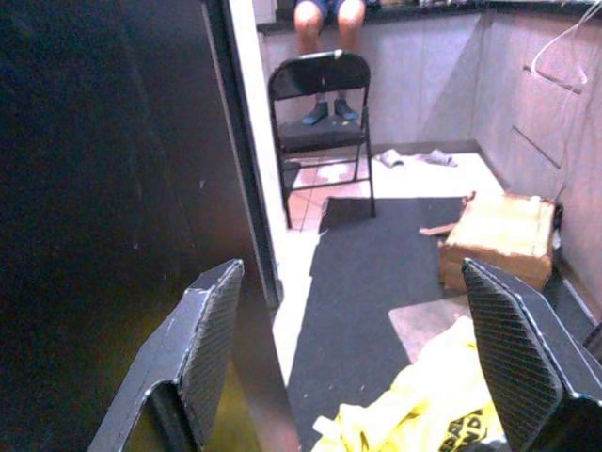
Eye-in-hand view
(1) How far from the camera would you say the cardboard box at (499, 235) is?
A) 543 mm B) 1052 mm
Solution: B)
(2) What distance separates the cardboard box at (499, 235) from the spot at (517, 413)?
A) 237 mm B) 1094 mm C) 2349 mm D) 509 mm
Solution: B)
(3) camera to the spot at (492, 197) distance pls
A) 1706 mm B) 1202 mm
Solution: B)
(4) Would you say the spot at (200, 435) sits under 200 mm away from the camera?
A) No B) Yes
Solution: B)
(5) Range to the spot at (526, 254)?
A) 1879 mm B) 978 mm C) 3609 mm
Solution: B)
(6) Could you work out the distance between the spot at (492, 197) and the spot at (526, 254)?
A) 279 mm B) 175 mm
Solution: A)
